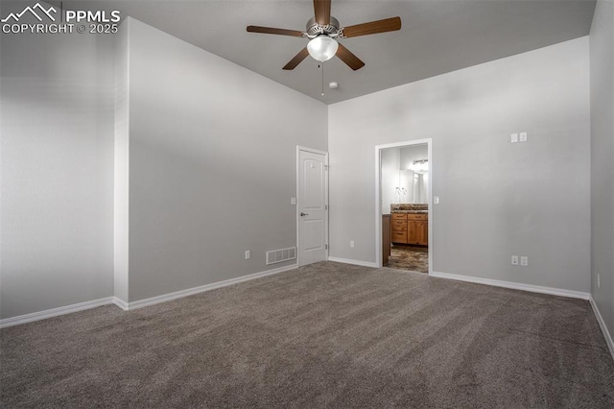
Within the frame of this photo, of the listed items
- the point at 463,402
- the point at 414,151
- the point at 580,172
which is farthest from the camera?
the point at 414,151

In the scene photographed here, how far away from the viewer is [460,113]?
429 centimetres

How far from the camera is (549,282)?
361 centimetres

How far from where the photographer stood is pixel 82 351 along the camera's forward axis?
221 centimetres

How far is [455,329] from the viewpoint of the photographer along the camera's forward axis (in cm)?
258

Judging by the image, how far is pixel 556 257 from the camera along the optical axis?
3562mm

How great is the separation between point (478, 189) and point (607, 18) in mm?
2197

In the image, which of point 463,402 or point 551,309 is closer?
point 463,402

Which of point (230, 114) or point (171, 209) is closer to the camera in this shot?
point (171, 209)

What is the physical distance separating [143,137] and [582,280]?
5233 millimetres

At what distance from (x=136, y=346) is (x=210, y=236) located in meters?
1.66

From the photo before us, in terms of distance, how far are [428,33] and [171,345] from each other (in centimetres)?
404

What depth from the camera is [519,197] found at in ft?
12.5

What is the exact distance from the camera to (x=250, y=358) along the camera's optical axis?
2.11 metres

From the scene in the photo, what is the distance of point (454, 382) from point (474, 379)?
0.15 meters

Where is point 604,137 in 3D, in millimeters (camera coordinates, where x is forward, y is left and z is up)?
(2508, -2542, 569)

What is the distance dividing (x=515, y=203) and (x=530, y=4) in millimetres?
2235

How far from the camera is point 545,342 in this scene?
7.71 feet

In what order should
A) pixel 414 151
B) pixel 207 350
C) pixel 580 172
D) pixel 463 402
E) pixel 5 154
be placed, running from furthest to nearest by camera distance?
pixel 414 151 → pixel 580 172 → pixel 5 154 → pixel 207 350 → pixel 463 402

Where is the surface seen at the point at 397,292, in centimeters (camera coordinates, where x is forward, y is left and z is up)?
(367, -113, -110)

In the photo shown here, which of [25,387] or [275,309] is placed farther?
[275,309]

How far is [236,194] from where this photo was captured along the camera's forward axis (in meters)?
4.14

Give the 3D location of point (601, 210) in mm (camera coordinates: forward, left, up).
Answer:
(2652, -2654, -56)
